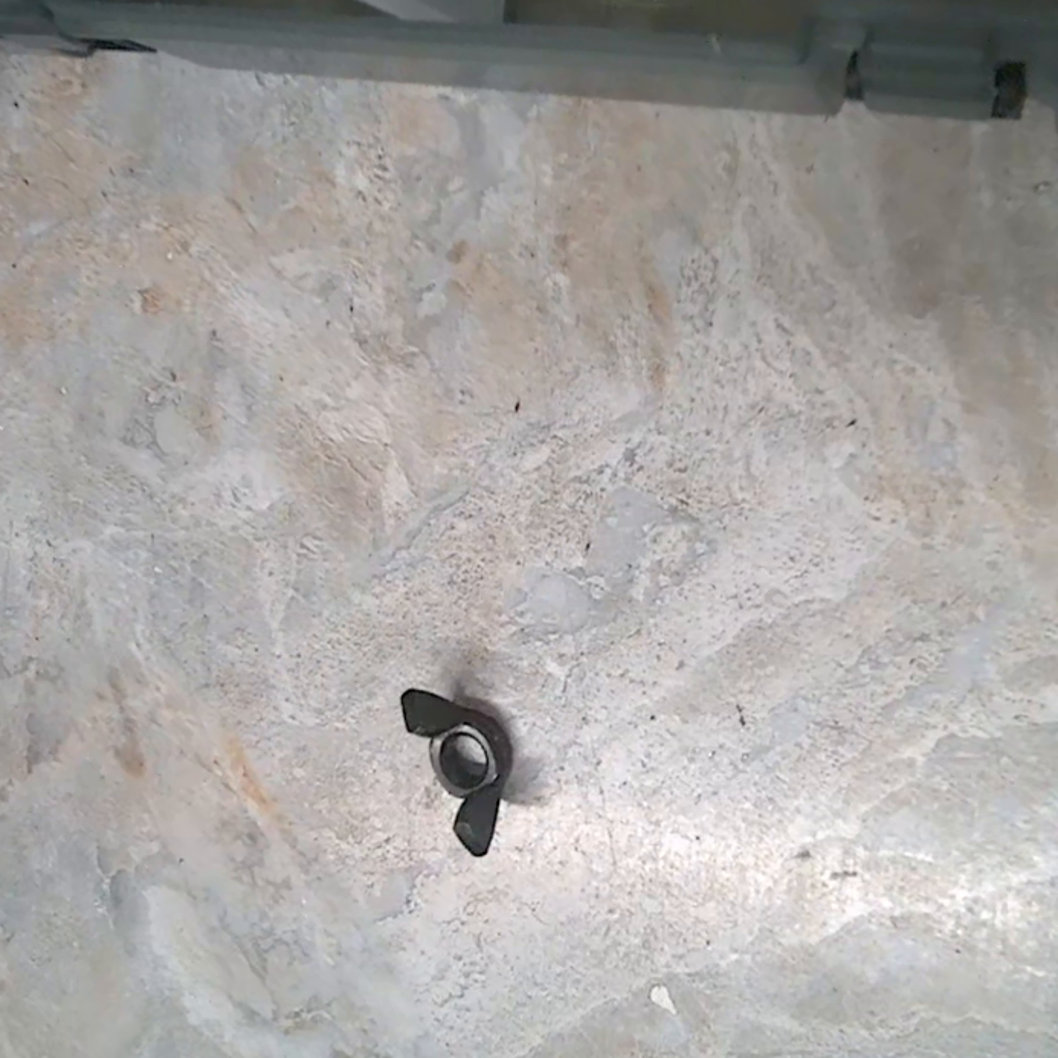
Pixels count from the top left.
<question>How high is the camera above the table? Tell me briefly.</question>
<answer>It's 22cm up.</answer>
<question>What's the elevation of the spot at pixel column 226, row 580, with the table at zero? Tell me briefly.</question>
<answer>Its height is 0cm.</answer>
